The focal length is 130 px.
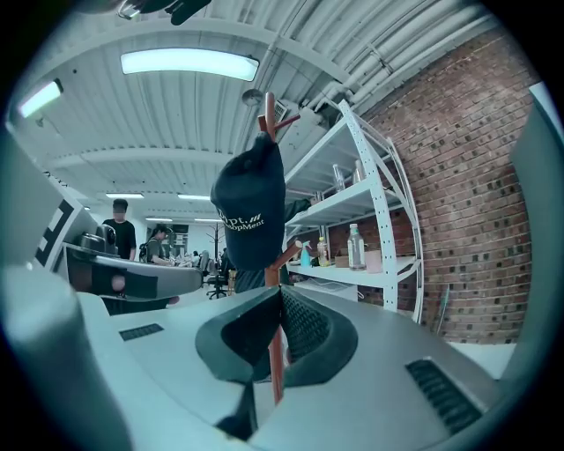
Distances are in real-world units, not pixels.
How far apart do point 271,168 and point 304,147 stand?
1822 mm

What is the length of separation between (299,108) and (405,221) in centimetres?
160.5

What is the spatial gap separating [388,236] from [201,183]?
12.460 ft

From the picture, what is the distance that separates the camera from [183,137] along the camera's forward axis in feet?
5.28

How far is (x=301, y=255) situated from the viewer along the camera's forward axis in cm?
106.4

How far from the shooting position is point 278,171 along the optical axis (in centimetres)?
23.5

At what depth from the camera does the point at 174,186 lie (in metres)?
2.96

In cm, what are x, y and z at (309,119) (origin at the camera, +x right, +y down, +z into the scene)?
(31.5, -116.3, 126.4)

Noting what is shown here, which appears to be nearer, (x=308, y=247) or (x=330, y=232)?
(x=308, y=247)

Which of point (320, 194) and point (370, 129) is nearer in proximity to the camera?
point (370, 129)

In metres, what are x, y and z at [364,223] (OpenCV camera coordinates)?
(0.791, 0.009, 1.156)

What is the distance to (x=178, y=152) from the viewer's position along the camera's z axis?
1.77m

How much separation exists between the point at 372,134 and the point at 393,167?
1.266ft

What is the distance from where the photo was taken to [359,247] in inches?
24.67

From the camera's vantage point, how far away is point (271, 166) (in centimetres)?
22.7

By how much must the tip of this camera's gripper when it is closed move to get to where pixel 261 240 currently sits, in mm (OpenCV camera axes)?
(-31, -18, 140)

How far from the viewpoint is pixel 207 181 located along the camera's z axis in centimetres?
299.2

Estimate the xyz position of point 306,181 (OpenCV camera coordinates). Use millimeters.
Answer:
(253, -428, 1328)

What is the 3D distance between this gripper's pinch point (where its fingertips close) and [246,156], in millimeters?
198

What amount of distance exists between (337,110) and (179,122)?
2096 millimetres

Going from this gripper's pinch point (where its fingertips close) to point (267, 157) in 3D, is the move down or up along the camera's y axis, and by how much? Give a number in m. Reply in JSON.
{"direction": "up", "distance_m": 0.169}

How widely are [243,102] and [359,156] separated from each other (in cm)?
112.8

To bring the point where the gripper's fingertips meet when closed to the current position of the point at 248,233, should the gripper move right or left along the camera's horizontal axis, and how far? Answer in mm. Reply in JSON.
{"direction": "left", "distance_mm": 52}

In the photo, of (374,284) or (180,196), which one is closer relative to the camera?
(374,284)

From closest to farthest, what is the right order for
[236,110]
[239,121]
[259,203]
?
1. [259,203]
2. [236,110]
3. [239,121]

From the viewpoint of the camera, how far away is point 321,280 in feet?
3.53

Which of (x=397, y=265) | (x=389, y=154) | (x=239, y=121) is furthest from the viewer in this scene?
(x=239, y=121)
